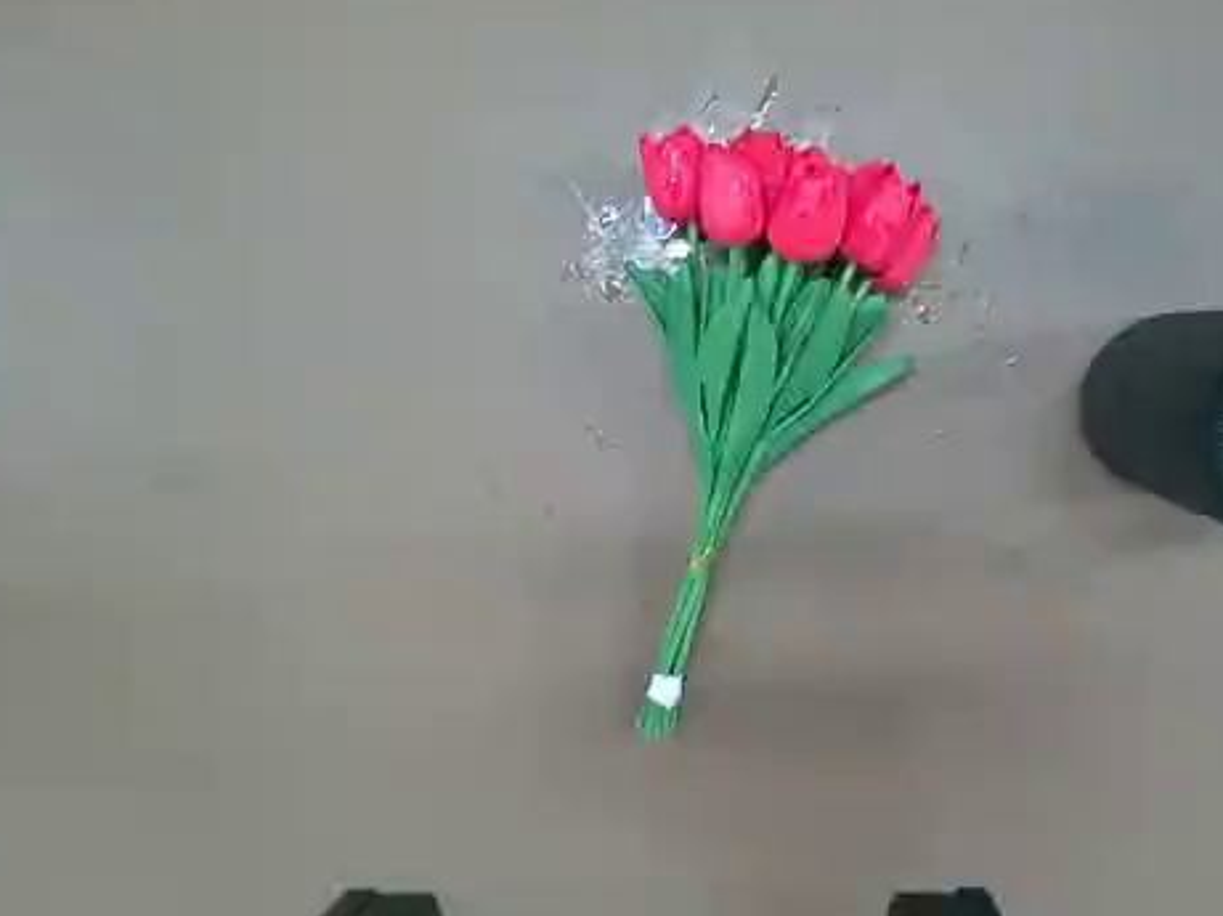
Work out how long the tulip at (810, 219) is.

0.055 m.

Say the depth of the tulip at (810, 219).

0.507 m.

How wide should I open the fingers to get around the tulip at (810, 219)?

0.034 m.

